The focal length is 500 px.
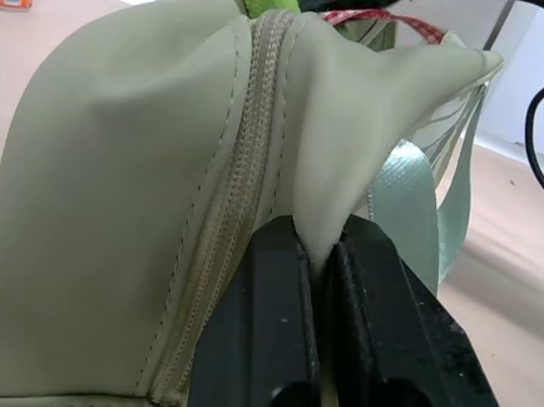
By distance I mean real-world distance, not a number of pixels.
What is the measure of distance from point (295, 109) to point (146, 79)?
31 mm

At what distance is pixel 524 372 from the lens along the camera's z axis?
11.34 inches

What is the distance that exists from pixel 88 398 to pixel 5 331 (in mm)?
23

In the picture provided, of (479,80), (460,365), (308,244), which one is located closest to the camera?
(460,365)

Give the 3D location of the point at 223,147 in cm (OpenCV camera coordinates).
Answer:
(-0.9, -1.1, 9.6)

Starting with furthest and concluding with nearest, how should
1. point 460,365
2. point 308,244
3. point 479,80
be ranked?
point 479,80, point 308,244, point 460,365

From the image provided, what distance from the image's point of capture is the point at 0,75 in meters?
0.414

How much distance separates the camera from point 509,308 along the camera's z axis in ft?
1.128

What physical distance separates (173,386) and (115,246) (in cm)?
3.2

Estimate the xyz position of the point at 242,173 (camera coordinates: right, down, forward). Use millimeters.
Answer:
(-6, -6, 96)

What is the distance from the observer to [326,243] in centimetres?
8.1

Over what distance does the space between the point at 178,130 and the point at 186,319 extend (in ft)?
0.127

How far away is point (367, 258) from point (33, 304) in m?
0.072

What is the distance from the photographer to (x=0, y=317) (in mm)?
103

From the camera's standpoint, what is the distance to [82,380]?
107 mm

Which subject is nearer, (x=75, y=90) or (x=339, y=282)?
(x=339, y=282)

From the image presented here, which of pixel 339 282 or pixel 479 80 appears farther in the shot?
pixel 479 80

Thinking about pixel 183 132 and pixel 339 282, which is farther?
pixel 183 132

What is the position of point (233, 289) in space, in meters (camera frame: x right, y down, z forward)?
(-0.005, 0.012, 0.070)

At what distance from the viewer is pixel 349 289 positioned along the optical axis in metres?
0.067

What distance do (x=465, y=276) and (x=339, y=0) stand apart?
0.246m

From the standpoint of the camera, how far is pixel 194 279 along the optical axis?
0.330ft

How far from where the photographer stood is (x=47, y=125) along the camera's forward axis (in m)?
0.099
